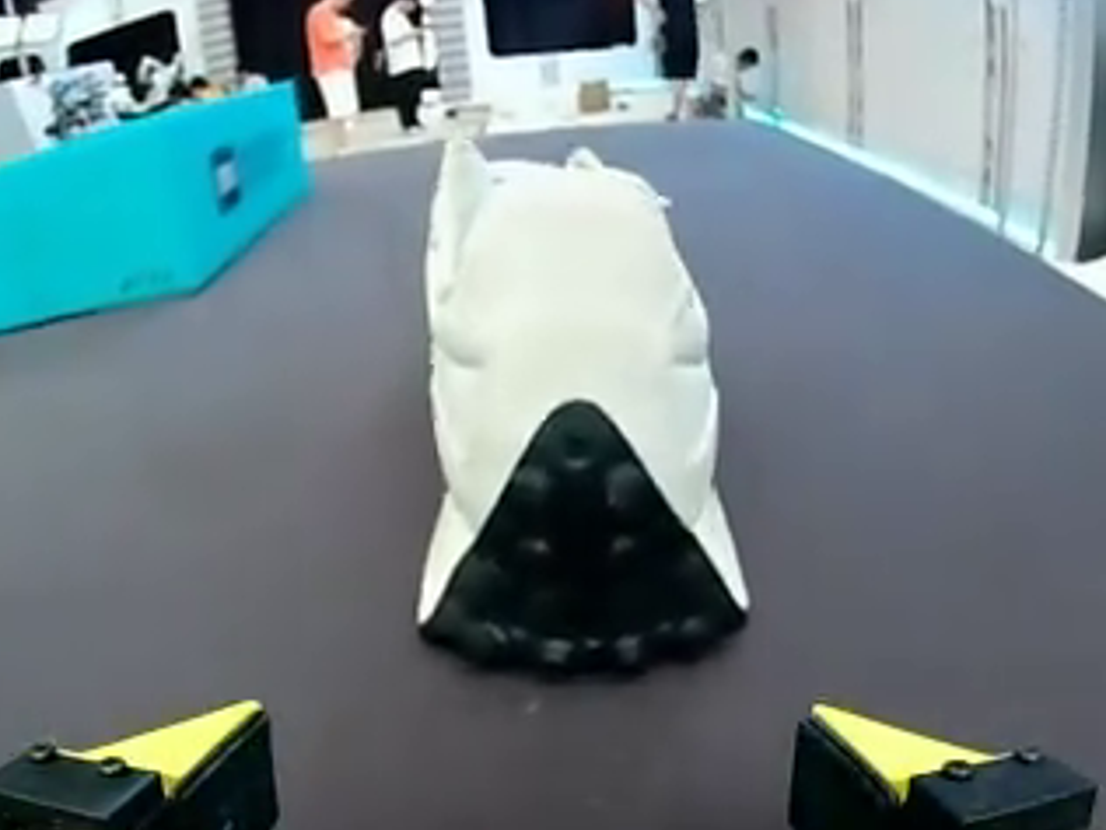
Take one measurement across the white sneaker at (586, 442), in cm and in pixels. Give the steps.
Actual span ≈ 12.4 cm
Endpoints: (580, 672), (595, 160)
Span in the image = √((595 − 580)² + (672 − 160)²) = 512 px
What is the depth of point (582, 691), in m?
0.19
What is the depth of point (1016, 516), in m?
0.22
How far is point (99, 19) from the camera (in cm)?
485.1
